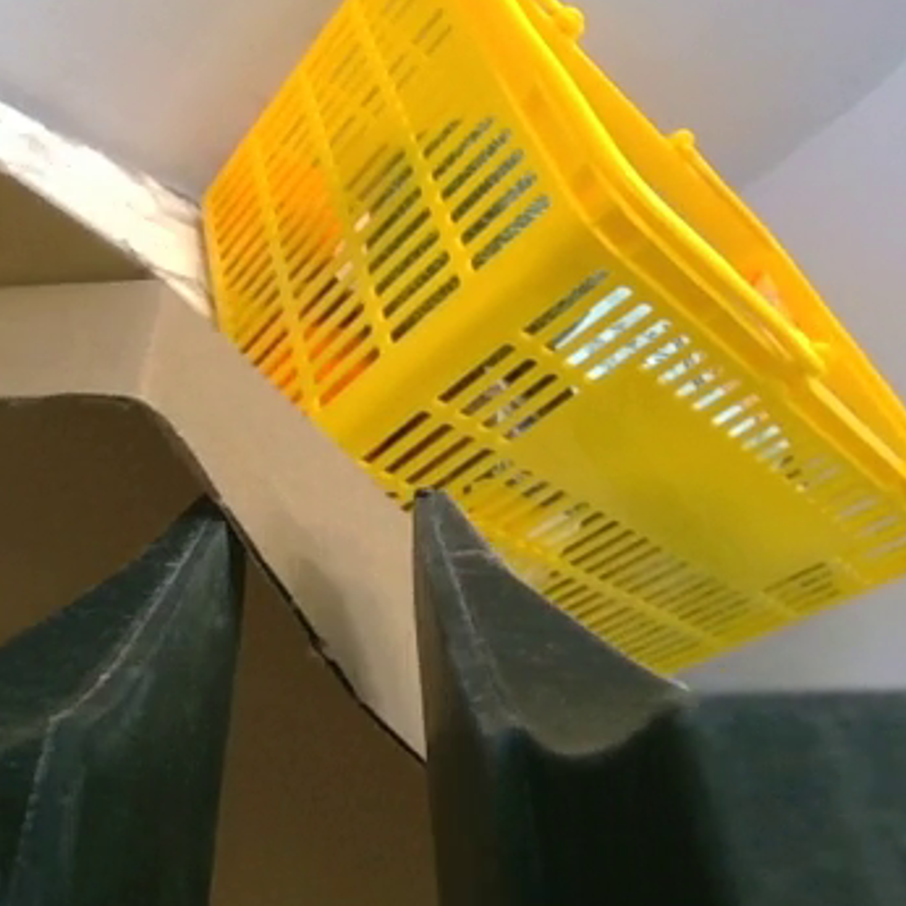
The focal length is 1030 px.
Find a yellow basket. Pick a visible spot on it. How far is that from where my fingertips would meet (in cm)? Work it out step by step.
Where the fingertips would meet: pixel (326, 516), depth: about 14.9 cm
Yellow basket: pixel (501, 281), depth: about 39.8 cm
Ahead = object depth - fingertip depth = 39.8 - 14.9 = 24.9 cm
Right of the fingertips: about 5.7 cm
Down from the fingertips: about -6.0 cm
Total distance = sqrt(ahead^2 + right^2 + down^2) = sqrt(24.9^2 + 5.7^2 + (-6.0)^2) = 26.2 cm
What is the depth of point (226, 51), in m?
0.608
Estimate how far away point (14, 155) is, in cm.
54.3
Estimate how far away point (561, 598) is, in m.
0.594
